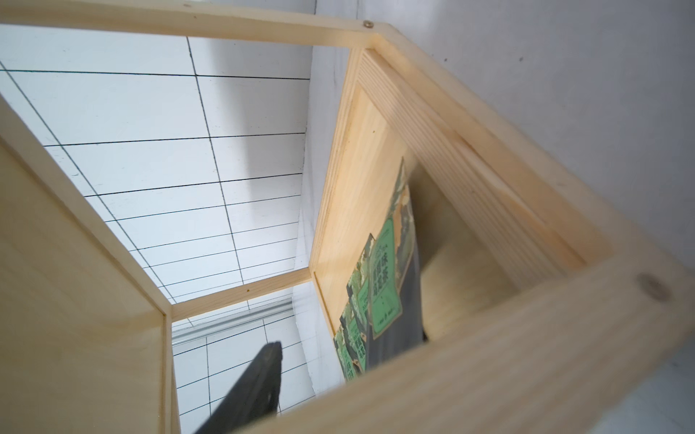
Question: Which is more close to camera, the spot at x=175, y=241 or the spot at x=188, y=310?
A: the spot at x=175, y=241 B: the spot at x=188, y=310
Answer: B

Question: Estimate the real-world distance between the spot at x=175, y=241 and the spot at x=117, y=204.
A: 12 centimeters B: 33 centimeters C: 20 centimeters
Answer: A

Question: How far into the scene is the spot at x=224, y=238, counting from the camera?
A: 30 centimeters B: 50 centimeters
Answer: B

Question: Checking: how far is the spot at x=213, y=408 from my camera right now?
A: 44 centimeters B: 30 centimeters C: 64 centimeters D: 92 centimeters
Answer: C

